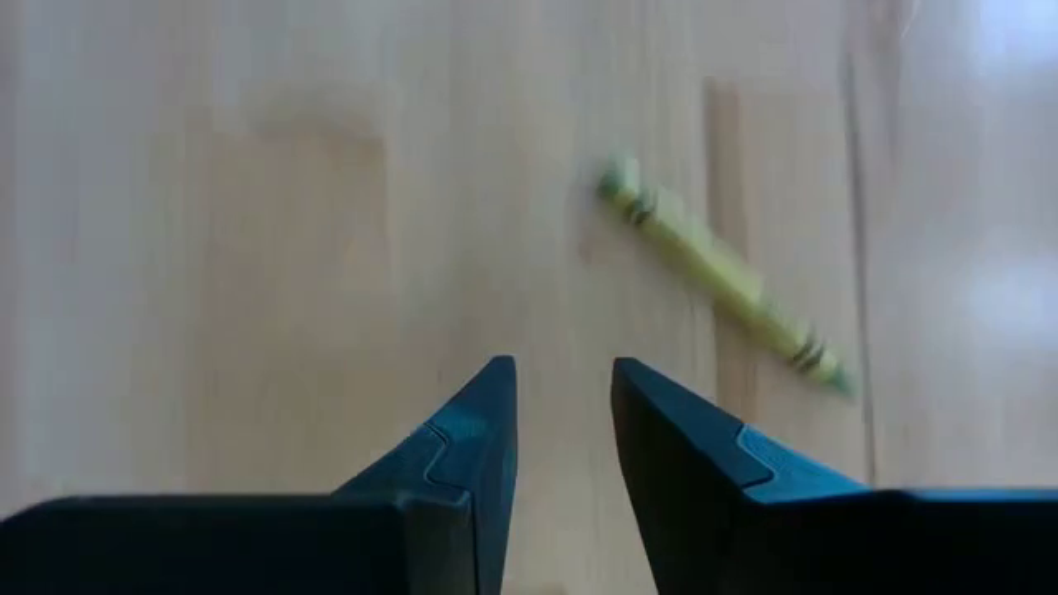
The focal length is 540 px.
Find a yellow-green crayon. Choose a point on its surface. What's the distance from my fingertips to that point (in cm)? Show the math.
Where the fingertips would meet: at (580, 388), depth: about 10.9 cm
Yellow-green crayon: at (696, 250), depth: about 14.8 cm
Ahead = object depth - fingertip depth = 14.8 - 10.9 = 3.9 cm
Right of the fingertips: about 3.6 cm
Down from the fingertips: about -3.1 cm
Distance = sqrt(ahead^2 + right^2 + down^2) = sqrt(3.9^2 + 3.6^2 + (-3.1)^2) = 6.1 cm
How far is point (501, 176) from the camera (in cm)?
14.3
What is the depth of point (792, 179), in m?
0.153
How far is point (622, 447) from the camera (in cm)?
9.9
